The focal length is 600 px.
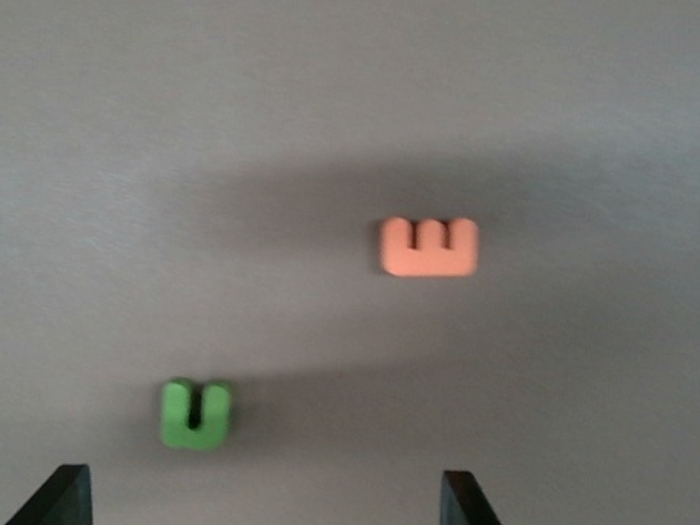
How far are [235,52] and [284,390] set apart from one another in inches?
4.84

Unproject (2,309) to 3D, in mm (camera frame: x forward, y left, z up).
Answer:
(206, 126, -17)

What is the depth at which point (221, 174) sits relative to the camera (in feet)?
0.689

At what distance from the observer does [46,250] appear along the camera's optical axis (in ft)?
0.675

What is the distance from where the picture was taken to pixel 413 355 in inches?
8.84

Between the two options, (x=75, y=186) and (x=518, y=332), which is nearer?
(x=75, y=186)

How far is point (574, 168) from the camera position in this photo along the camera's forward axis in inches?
8.83

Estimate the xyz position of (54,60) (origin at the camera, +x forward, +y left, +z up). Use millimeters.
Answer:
(200, 103, 70)

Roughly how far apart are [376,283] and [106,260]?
9.8cm

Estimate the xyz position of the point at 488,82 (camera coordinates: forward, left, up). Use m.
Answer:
(0.218, -0.049, 0.064)

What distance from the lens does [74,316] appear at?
209 millimetres

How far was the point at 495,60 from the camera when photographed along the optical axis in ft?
0.712

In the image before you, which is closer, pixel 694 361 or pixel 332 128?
pixel 332 128

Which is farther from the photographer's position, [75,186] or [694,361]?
[694,361]

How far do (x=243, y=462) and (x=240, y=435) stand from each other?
0.011 meters

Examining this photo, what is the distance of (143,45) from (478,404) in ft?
0.587

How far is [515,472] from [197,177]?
0.540 ft

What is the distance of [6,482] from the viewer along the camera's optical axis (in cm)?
21.2

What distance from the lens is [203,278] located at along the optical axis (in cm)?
21.3

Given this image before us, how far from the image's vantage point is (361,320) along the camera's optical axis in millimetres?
221
